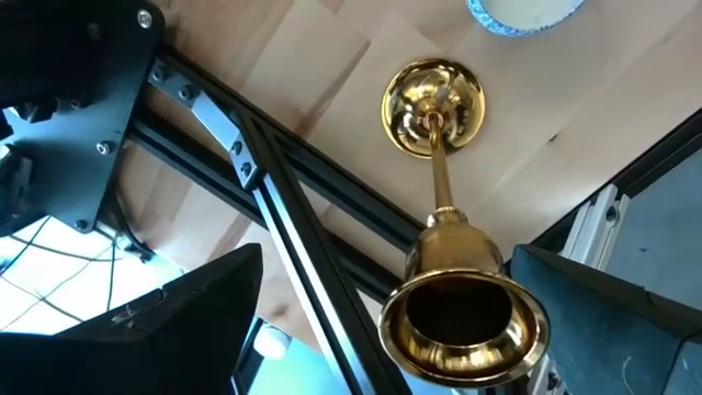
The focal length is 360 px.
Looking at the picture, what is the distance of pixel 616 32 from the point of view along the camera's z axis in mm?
205

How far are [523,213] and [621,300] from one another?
8.36 inches

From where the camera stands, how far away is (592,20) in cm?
20.3

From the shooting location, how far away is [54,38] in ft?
0.71

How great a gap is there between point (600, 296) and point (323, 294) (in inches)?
4.82

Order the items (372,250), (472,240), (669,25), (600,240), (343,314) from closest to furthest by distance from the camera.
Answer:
(472,240) → (343,314) → (669,25) → (600,240) → (372,250)

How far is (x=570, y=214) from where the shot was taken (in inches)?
10.21

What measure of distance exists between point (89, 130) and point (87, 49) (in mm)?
59

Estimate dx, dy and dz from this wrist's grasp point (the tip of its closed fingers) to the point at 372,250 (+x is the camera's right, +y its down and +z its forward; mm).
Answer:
(6, 22, 184)

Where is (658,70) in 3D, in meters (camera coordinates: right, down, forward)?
(0.183, -0.078, 0.210)

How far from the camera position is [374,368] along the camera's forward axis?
155 mm

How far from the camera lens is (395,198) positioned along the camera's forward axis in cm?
27.6

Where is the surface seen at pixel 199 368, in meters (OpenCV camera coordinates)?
(-0.031, 0.034, 0.072)

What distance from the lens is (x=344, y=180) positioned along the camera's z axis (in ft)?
0.86

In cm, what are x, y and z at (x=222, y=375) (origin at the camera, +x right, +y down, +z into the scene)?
(-3.0, 4.0, 8.2)

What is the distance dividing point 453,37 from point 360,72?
6.2 cm

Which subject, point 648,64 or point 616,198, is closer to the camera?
point 648,64

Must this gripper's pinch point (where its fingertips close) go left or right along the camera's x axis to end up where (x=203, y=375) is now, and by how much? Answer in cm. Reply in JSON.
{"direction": "left", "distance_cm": 4.1}

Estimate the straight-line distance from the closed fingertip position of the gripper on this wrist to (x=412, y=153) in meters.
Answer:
0.15

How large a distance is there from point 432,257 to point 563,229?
0.749ft

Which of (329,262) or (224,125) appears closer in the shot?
(329,262)

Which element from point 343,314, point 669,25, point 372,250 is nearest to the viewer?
point 343,314

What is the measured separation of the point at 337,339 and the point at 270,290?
0.19 metres

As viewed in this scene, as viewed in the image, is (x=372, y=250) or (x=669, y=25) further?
(x=372, y=250)

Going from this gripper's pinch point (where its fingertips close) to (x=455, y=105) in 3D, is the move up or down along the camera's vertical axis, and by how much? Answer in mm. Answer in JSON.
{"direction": "up", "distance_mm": 80}

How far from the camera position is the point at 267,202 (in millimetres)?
209

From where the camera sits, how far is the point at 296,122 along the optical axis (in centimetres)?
25.9
